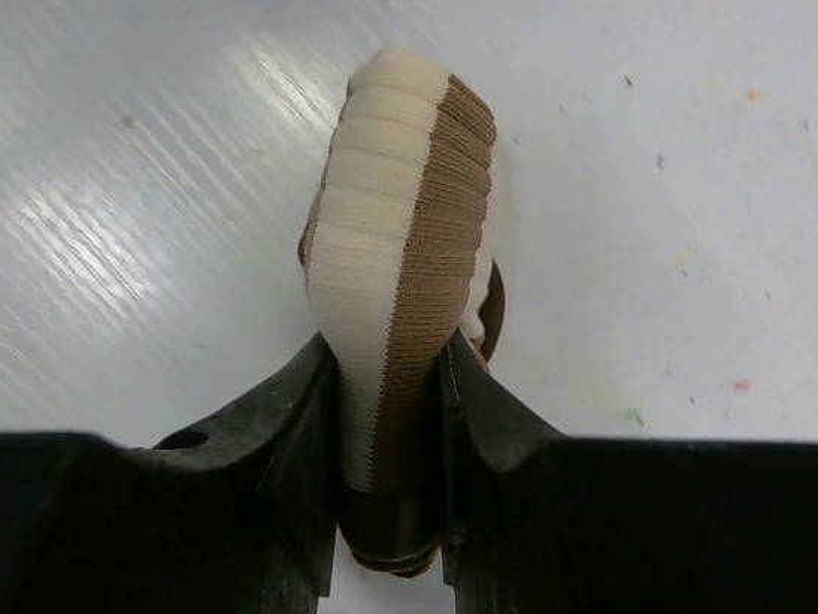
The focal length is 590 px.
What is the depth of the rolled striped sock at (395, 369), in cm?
11.1
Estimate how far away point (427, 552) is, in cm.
11.1
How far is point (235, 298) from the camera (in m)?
0.159
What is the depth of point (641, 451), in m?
0.035
